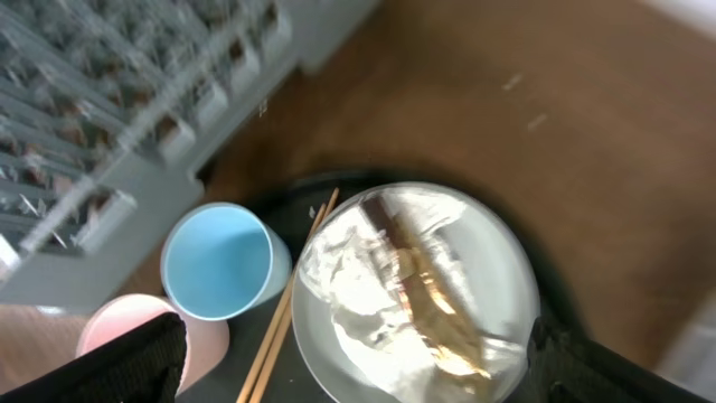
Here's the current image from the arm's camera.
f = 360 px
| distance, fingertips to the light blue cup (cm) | 21.5 |
